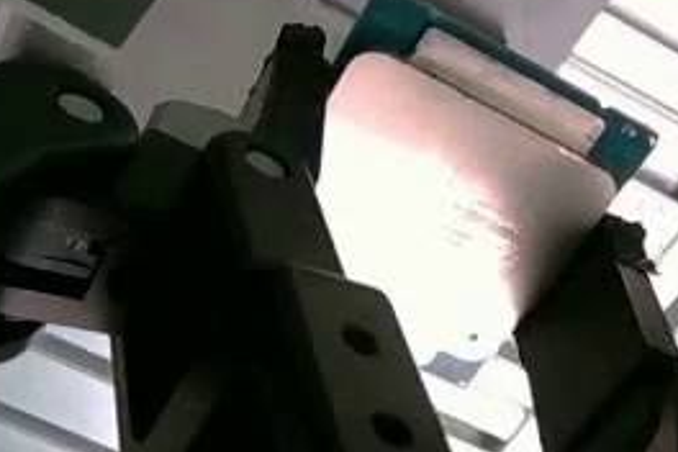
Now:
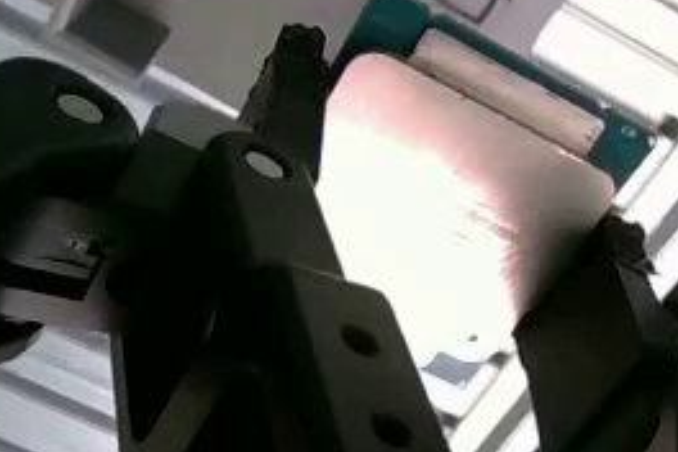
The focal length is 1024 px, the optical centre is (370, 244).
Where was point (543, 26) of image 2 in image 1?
hidden
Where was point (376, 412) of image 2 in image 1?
on the gripper
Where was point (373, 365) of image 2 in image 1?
on the gripper
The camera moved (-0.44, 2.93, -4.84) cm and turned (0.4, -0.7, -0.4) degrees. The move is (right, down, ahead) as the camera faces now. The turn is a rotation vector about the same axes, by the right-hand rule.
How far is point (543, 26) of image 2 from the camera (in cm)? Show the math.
Match in image 1: hidden, so can't triangulate
Depth ≈ 34.2 cm
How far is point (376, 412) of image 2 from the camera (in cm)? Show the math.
Match in image 1: it moves with the camera, so can't triangulate
Depth ≈ 7.9 cm
